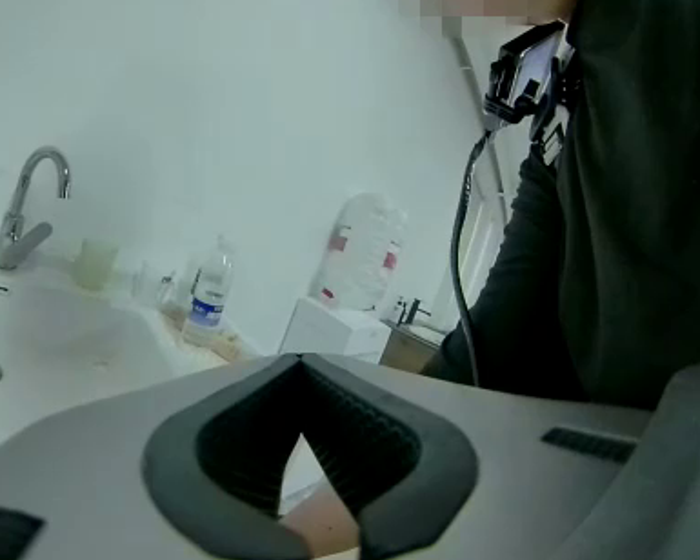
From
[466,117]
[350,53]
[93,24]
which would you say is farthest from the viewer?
[466,117]

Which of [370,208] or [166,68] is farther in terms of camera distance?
[370,208]

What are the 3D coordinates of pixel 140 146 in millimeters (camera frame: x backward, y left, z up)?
(-468, 481, 298)

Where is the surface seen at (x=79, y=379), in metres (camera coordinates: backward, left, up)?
(-0.369, 0.494, -0.220)

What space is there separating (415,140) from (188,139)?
134.3cm

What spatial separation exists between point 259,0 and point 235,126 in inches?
16.37

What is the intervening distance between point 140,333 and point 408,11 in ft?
6.284

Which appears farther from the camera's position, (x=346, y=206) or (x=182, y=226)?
(x=346, y=206)

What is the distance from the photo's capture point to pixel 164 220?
587 mm

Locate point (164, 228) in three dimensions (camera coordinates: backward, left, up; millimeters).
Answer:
(-593, 472, 119)

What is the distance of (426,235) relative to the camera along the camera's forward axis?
2011mm

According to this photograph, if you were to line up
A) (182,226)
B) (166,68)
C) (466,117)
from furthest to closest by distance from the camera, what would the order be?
(466,117) → (182,226) → (166,68)

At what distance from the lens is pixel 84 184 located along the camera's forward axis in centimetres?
39.8

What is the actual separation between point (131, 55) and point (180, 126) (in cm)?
21.2

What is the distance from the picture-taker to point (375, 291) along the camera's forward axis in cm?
115.8

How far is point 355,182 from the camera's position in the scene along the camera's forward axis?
3.853 feet

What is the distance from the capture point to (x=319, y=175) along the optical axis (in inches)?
38.65

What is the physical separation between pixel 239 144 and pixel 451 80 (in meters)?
1.932

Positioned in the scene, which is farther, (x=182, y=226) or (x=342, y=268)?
(x=342, y=268)

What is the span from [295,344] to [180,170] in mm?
820

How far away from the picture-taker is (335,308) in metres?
1.106

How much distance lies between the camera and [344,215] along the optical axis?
109.7cm

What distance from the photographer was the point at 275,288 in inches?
39.40
